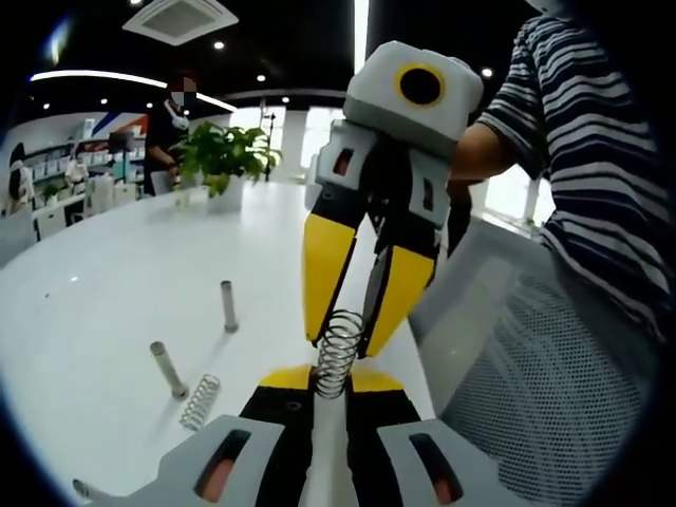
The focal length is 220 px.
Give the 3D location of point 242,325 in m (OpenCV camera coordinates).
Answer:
(-0.103, 0.071, 0.229)

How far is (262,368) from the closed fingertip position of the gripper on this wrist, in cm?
10.3

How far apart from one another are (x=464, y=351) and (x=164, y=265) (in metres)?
0.470

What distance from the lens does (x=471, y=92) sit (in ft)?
0.304

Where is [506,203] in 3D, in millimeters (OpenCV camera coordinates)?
(2957, -1017, 2923)

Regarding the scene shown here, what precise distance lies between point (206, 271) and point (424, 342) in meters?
0.343

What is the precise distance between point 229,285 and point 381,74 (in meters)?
0.210

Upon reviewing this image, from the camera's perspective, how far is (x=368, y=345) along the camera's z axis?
78 millimetres

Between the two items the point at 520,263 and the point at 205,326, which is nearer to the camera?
the point at 520,263

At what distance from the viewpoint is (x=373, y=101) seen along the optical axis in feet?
0.345

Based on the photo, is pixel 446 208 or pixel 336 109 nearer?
pixel 446 208

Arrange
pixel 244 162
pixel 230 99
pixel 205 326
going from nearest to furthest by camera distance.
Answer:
pixel 205 326 < pixel 244 162 < pixel 230 99

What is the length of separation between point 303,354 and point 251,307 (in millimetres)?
97

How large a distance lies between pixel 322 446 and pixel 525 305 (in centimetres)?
21.9

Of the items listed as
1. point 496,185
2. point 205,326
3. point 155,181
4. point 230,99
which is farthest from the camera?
point 230,99

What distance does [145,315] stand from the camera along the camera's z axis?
19.8 centimetres

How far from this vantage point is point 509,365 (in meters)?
0.148

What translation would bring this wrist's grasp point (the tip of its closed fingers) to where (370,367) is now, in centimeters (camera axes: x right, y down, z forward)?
(3.2, 4.4, 8.6)

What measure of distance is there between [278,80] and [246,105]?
1146 millimetres

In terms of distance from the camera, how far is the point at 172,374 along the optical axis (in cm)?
11.9

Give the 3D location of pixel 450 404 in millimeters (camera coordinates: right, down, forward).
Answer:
(119, 145, 174)

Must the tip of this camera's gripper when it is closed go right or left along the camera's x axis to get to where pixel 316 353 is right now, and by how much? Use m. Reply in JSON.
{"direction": "left", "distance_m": 0.022}

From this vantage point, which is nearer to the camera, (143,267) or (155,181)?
(143,267)

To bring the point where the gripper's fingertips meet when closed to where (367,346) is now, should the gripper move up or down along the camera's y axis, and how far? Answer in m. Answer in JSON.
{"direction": "up", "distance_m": 0.027}

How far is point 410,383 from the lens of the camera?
18.4 centimetres

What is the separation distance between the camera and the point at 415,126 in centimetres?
11.1

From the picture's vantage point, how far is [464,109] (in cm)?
9.3
